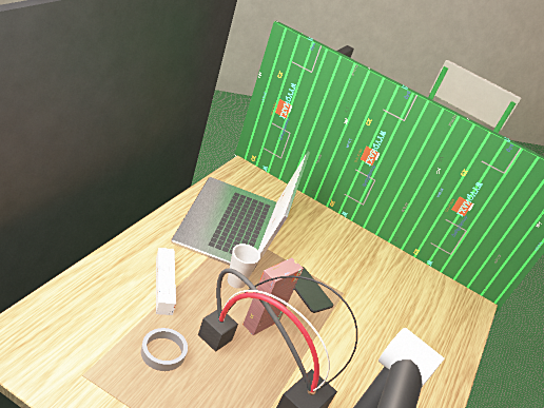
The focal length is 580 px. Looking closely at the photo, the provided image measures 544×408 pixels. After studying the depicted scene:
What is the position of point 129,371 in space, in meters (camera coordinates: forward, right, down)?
(1.136, -0.284, 0.334)

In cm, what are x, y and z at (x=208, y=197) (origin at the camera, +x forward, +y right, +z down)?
(163.9, -18.0, -1.7)

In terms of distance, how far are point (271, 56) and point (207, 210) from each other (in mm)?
482

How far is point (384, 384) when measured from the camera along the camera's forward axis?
0.87 metres

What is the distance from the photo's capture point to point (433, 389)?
1.33 m

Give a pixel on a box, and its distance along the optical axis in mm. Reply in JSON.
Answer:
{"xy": [277, 288], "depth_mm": 1226}

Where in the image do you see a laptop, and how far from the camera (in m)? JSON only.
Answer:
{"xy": [234, 218], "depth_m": 1.596}

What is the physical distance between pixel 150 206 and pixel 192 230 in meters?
0.40

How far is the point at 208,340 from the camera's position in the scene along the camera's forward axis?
1235 millimetres

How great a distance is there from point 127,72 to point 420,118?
0.76 meters

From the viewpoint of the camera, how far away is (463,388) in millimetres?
1359

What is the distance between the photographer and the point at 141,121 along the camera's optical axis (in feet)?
5.11

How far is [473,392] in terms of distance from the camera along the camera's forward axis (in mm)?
2380

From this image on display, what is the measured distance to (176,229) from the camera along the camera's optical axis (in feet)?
4.97

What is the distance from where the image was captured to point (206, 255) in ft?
4.79
